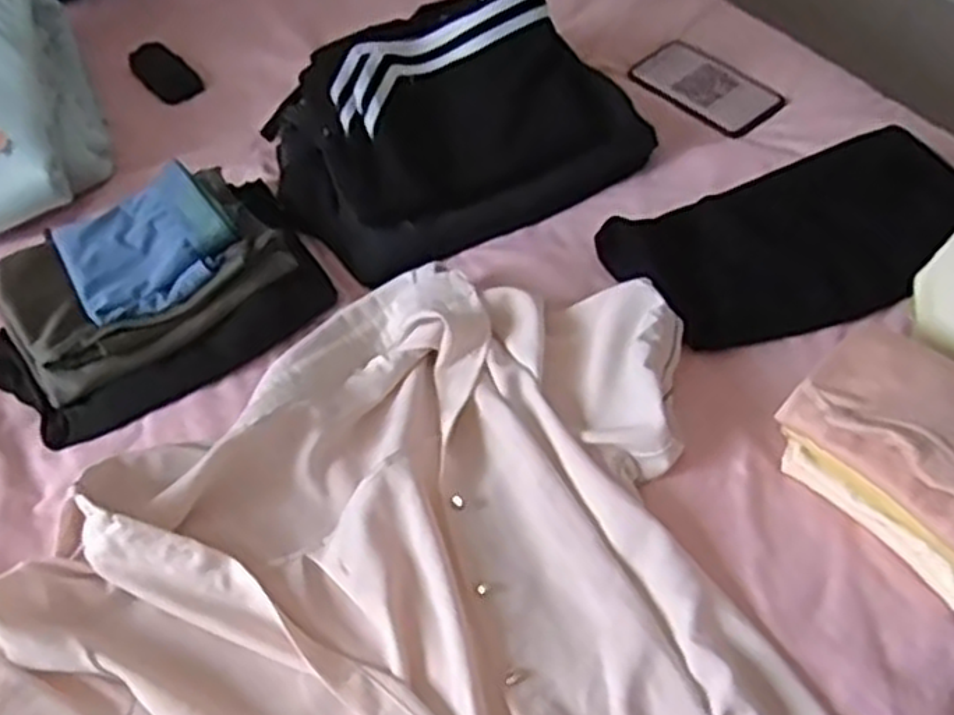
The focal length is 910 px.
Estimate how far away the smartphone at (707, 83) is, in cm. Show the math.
Opposite edges: (649, 54), (764, 122)
Real span parallel to the image plane ≈ 14.5 cm
Apparent span = √((764 - 649)² + (122 - 54)²) = 134 px
Distance = focal length · real span / apparent span = 910 · 14.5 / 134 = 98.5 cm
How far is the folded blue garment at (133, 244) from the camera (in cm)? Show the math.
Opposite edges: (80, 304), (235, 215)
Real span parallel to the image plane ≈ 15.9 cm
Apparent span = √((235 - 80)² + (304 - 215)²) = 179 px
Distance = focal length · real span / apparent span = 910 · 15.9 / 179 = 80.8 cm
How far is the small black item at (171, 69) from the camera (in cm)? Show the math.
Opposite edges: (137, 47), (192, 99)
Real span parallel to the image plane ≈ 9.1 cm
Apparent span = √((192 - 137)² + (99 - 47)²) = 76 px
Distance = focal length · real span / apparent span = 910 · 9.1 / 76 = 109.0 cm
